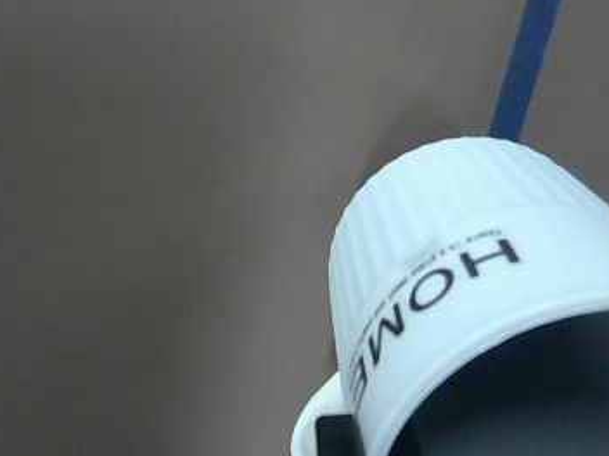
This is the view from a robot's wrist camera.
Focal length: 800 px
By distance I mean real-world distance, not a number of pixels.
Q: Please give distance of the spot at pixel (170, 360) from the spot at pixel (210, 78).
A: 0.087 m
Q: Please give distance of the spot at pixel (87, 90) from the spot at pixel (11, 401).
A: 0.098 m
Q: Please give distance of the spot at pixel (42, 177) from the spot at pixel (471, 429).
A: 0.136 m
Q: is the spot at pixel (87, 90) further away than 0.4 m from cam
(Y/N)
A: N
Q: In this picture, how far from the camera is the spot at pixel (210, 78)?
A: 0.222 m
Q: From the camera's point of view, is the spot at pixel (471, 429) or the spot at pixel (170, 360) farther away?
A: the spot at pixel (170, 360)
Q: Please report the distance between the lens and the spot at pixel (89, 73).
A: 0.218 m
